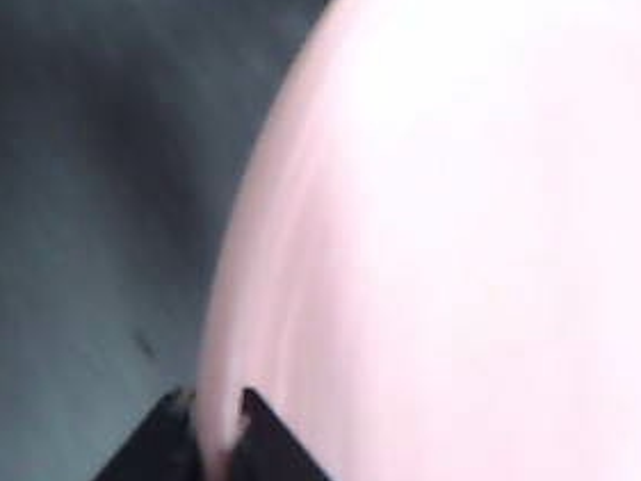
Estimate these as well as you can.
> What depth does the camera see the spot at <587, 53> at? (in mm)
178
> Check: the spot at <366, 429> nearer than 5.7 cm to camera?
Nope.
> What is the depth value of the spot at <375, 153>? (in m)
0.142
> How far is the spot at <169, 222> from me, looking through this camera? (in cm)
33.1
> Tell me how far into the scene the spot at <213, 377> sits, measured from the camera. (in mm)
108
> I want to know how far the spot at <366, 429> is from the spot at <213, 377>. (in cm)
3.7
